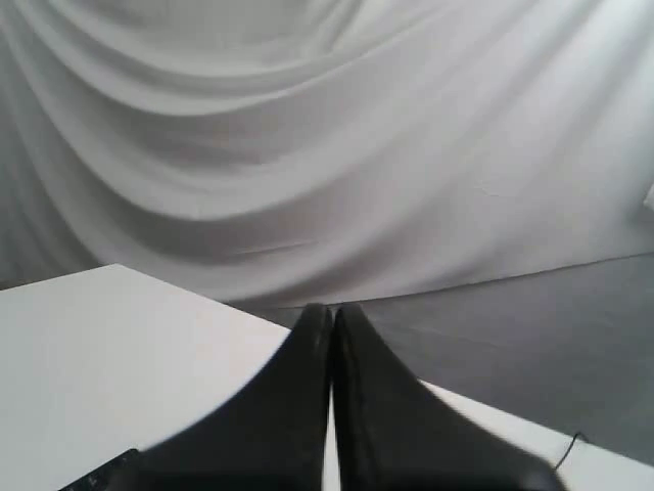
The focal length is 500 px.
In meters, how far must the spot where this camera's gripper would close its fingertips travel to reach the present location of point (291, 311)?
1.432

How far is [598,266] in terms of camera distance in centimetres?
107.2

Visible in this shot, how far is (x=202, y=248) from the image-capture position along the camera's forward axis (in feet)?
5.446

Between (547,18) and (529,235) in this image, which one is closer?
(547,18)

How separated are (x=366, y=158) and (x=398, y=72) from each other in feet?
0.725

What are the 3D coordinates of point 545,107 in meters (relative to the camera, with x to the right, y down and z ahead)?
(0.456, -0.244, 1.060)

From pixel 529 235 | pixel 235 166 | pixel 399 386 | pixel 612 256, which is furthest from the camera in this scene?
pixel 235 166

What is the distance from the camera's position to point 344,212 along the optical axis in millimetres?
1353

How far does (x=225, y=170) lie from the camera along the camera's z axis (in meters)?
1.546

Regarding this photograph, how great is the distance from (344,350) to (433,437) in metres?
0.034

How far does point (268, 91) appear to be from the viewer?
4.566 ft

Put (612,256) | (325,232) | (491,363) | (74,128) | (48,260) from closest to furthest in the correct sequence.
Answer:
1. (612,256)
2. (491,363)
3. (325,232)
4. (74,128)
5. (48,260)

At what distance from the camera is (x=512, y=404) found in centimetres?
123.4

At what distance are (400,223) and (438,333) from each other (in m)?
0.302

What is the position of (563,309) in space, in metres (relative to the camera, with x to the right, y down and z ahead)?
(0.526, 0.188, 1.127)

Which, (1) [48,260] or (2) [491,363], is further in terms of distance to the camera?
(1) [48,260]

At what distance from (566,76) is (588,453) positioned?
727 mm

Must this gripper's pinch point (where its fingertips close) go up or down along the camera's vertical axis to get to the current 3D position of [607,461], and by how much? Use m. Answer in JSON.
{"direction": "down", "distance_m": 0.250}

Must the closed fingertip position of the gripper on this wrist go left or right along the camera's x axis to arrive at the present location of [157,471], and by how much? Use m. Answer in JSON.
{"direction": "left", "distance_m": 0.018}

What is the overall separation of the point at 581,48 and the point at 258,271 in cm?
103.3

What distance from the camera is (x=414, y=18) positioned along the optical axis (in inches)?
45.45

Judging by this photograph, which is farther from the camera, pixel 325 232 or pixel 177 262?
pixel 177 262

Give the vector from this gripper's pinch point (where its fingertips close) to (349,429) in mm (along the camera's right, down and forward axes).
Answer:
(2, -5, -48)

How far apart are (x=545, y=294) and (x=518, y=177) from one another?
10.62 inches

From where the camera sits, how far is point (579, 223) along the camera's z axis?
42.19 inches

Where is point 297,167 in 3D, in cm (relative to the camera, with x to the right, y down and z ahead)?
(-8.0, -16.0, 139.8)

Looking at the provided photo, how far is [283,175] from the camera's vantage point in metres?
1.430
